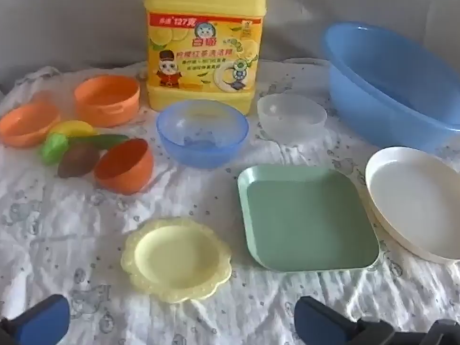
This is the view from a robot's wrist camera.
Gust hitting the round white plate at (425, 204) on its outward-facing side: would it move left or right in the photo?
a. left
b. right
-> a. left
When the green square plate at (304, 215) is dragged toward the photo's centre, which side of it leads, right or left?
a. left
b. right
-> a. left
